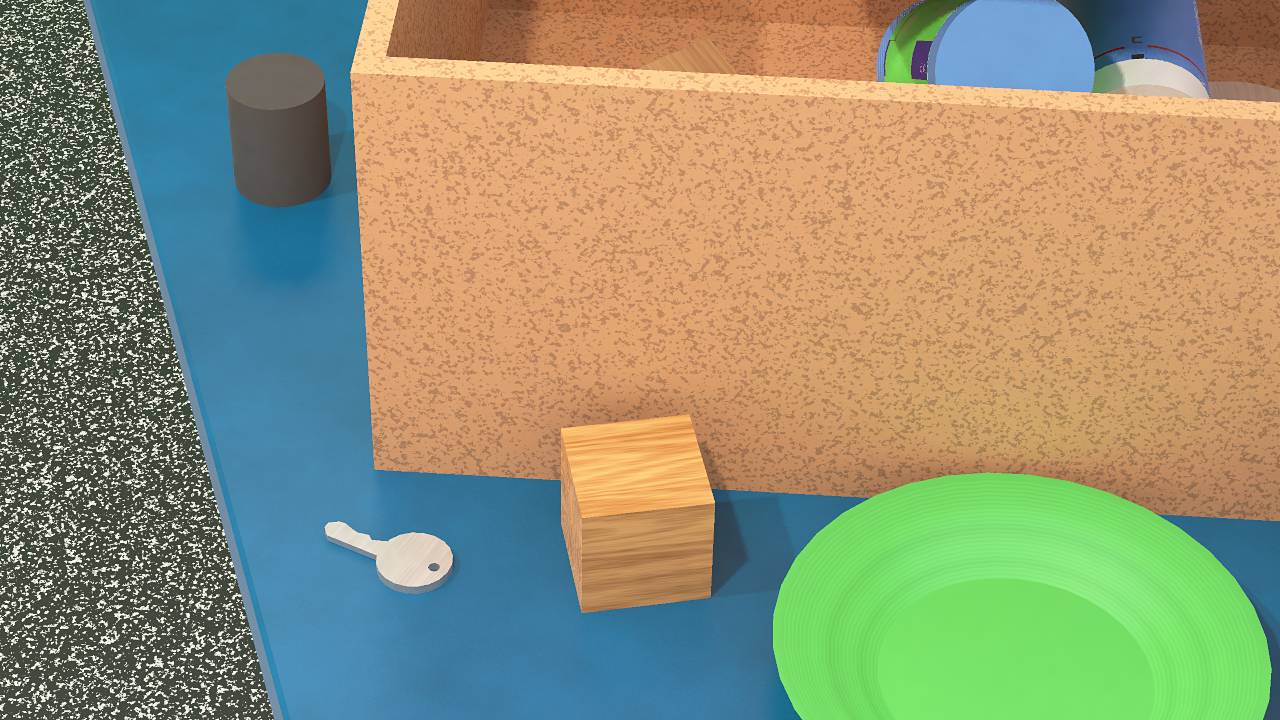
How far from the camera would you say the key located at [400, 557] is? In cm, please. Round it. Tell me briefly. 96 cm.
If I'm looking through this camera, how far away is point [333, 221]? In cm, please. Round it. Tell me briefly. I'd estimate 110 cm.
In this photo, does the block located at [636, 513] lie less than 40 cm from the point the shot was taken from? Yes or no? No
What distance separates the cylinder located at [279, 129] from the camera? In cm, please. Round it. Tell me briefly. Somewhere near 108 cm.
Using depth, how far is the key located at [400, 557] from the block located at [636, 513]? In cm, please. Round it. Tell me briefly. Estimated: 9 cm.
